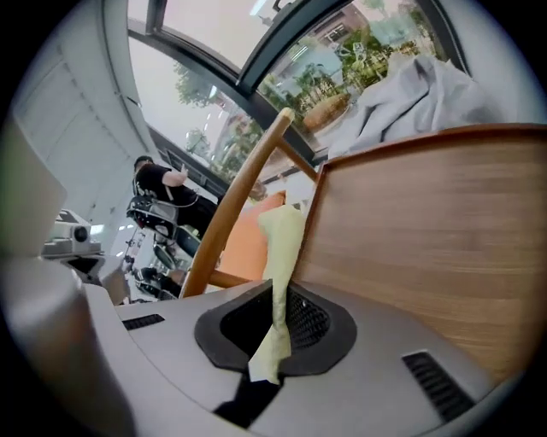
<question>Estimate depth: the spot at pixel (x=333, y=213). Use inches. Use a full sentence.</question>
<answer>The depth of the spot at pixel (x=333, y=213) is 7.5 inches.</answer>
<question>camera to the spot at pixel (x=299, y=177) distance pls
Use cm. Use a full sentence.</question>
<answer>Relative to the camera, the spot at pixel (x=299, y=177) sits at a depth of 91.6 centimetres.</answer>
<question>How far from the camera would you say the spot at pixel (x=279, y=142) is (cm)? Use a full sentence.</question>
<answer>The spot at pixel (x=279, y=142) is at a depth of 20.1 centimetres.</answer>
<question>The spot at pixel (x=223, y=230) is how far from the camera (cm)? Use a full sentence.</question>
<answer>The range from the camera to the spot at pixel (x=223, y=230) is 14.3 centimetres.</answer>
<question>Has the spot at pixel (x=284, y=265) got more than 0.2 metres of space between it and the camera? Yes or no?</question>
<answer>no</answer>
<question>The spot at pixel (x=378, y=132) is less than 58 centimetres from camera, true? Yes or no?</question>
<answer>yes</answer>
